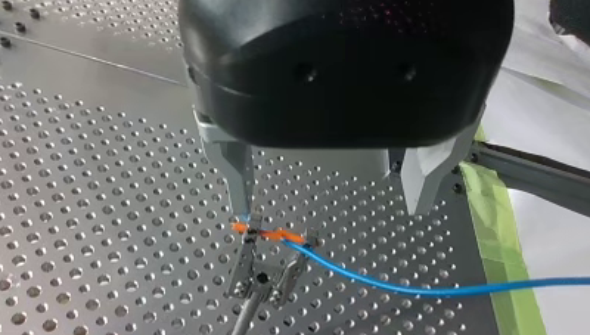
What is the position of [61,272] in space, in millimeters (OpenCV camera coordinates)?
(-169, 76, 324)

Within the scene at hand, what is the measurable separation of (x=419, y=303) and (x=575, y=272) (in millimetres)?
198

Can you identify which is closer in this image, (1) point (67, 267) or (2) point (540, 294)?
(1) point (67, 267)

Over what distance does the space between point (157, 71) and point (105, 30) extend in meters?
0.086

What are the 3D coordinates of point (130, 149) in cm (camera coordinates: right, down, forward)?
(-15.1, -1.6, 41.5)

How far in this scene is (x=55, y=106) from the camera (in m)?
0.425

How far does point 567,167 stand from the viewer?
1.940 feet

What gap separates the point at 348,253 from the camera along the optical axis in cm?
40.2

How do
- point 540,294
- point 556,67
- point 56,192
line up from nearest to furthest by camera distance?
point 56,192
point 540,294
point 556,67

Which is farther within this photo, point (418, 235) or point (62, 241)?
point (418, 235)

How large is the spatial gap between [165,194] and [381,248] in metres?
0.201

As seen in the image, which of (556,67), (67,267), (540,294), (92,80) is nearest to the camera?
(67,267)

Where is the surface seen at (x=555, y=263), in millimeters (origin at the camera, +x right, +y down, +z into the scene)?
(269, 99, 461)

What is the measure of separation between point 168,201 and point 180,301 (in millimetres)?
94

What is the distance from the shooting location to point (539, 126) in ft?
2.094

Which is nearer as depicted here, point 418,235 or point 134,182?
point 134,182

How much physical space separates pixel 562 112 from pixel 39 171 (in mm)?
702

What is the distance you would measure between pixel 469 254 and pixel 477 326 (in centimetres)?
7.7

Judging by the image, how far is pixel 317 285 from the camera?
0.372 m

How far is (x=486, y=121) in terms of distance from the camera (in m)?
0.606

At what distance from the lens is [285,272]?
21.6cm

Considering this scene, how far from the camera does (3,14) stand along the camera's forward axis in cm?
49.3

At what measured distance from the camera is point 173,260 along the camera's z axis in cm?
35.2
